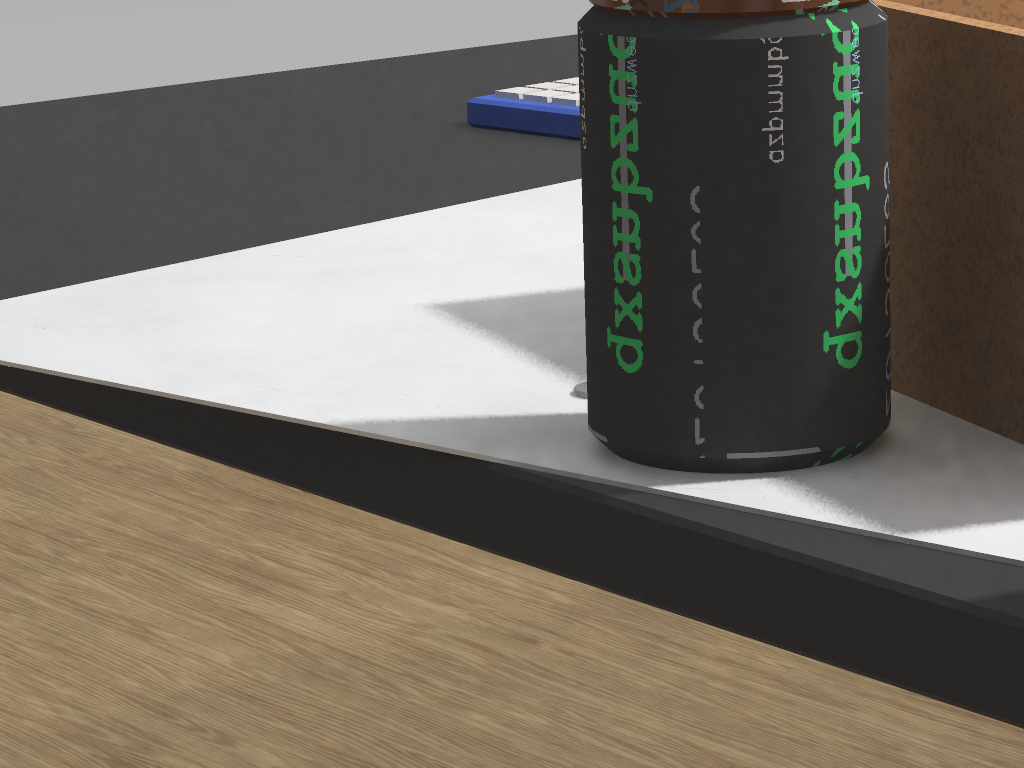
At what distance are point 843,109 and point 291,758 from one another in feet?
6.461

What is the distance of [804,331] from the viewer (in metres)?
1.025

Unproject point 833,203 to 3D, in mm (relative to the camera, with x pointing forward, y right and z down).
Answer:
(1022, 91, -51)

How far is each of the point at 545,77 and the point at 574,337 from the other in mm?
654

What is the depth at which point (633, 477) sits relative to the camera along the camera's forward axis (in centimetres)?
103.7

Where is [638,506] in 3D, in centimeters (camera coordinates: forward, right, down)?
(101.2, 3.5, 3.4)

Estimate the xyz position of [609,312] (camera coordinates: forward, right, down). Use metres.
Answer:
(1.042, 0.028, -0.021)

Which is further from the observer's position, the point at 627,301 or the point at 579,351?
the point at 579,351

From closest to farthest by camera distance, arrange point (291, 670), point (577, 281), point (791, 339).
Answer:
point (791, 339), point (577, 281), point (291, 670)

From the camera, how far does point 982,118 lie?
3.484 ft

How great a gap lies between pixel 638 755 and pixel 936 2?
1.704 metres

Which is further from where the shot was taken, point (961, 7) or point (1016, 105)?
point (961, 7)

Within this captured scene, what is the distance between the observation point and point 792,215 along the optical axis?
1.017 meters

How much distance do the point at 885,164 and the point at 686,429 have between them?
9.6 cm

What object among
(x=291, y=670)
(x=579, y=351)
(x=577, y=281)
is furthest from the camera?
(x=291, y=670)

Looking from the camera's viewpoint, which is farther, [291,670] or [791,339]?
[291,670]

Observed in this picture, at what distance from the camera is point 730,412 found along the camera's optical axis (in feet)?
3.370

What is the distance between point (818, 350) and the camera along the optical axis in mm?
1028

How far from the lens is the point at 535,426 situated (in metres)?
1.102

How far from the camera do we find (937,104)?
108.7 centimetres

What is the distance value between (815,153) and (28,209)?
0.582 meters

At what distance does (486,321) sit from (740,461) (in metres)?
0.242

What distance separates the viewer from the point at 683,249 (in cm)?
102.0
